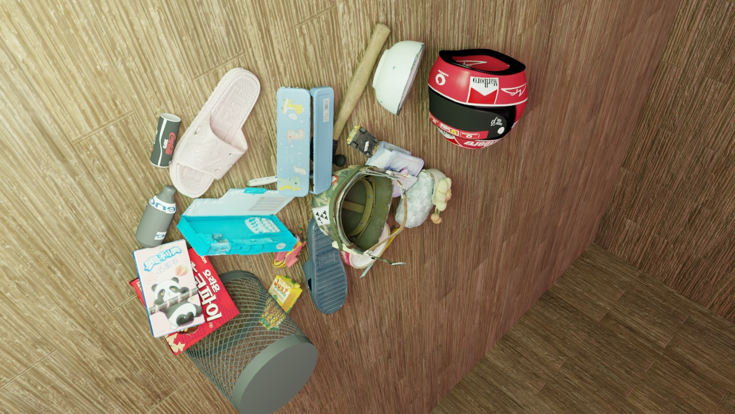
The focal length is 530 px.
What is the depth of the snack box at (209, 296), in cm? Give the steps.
Edges: (135, 278), (182, 352)
True size ≈ 16.1 cm
Size in the image = √((182 − 135)² + (352 − 278)²) = 88 px
Depth = focal length × true size / size in the image = 530 × 16.1 / 88 = 97.0 cm
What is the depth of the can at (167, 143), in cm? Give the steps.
Edges: (171, 114), (159, 167)
True size ≈ 8.6 cm
Size in the image = √((171 − 159)² + (167 − 114)²) = 54 px
Depth = focal length × true size / size in the image = 530 × 8.6 / 54 = 84.4 cm
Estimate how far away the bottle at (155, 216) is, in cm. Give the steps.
Edges: (171, 185), (144, 247)
True size ≈ 11.3 cm
Size in the image = √((171 − 144)² + (247 − 185)²) = 68 px
Depth = focal length × true size / size in the image = 530 × 11.3 / 68 = 88.1 cm
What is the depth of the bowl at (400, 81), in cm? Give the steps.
Edges: (415, 41), (386, 110)
True size ≈ 15.4 cm
Size in the image = √((415 − 386)² + (110 − 41)²) = 75 px
Depth = focal length × true size / size in the image = 530 × 15.4 / 75 = 108.8 cm
